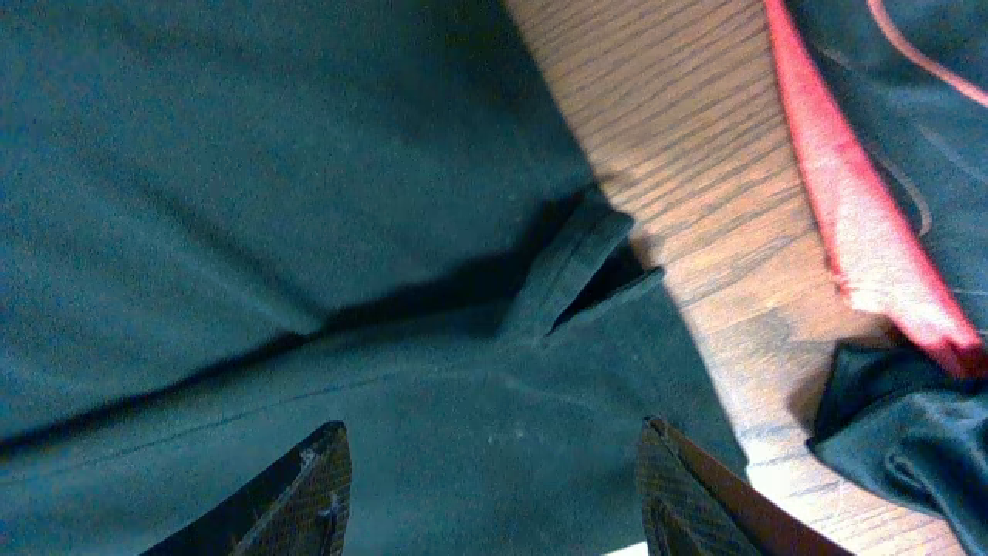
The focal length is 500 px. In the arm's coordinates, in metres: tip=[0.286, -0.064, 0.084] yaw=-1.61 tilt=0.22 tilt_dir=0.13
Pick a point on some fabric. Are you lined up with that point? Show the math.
Fabric: pixel (886, 122)
Where the gripper would land: (500, 316)
Error right in the picture ≈ 0.116 m
Error up in the picture ≈ 0.068 m
Picture right, in the arm's axes = (cos(yaw), sin(yaw)) = (cos(-1.61), sin(-1.61)) = (-0.039, -0.999)
Picture up, in the arm's axes = (-sin(yaw), cos(yaw)) = (0.999, -0.039)
Move = error right * picture right + error up * picture up = 0.116 * (-0.039, -0.999) + 0.068 * (0.999, -0.039) = (0.063, -0.119) m
Goal = tip + move = (0.286, -0.064) + (0.063, -0.119) = (0.349, -0.183) m
Length of the move = sqrt(0.063^2 + (-0.119)^2) = 0.135 m
Lined up (within 0.02 m)? 0.135 >= 0.02, so no
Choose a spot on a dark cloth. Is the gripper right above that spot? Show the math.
Dark cloth: pixel (900, 427)
Where the gripper would land: (500, 316)
Error right in the picture ≈ 0.142 m
Error up in the picture ≈ -0.034 m
Picture right, in the arm's axes = (cos(yaw), sin(yaw)) = (cos(-1.61), sin(-1.61)) = (-0.039, -0.999)
Picture up, in the arm's axes = (-sin(yaw), cos(yaw)) = (0.999, -0.039)
Move = error right * picture right + error up * picture up = 0.142 * (-0.039, -0.999) + (-0.034) * (0.999, -0.039) = (-0.040, -0.141) m
Goal = tip + move = (0.286, -0.064) + (-0.040, -0.141) = (0.246, -0.205) m
Length of the move = sqrt((-0.040)^2 + (-0.141)^2) = 0.147 m
Lined up (within 0.02 m)? 0.147 >= 0.02, so no
